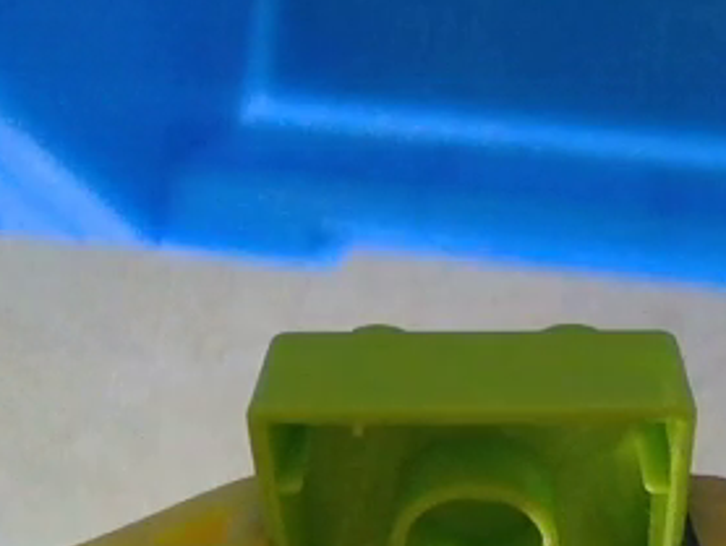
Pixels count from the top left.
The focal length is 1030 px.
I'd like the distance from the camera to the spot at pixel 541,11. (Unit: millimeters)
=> 205 millimeters
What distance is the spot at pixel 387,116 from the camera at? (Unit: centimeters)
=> 21.4 centimeters
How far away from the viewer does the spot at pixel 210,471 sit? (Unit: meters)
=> 0.253 meters
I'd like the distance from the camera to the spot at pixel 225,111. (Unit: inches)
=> 8.0 inches
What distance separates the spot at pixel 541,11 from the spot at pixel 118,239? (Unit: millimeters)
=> 95 millimeters
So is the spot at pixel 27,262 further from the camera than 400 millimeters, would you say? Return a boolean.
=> false
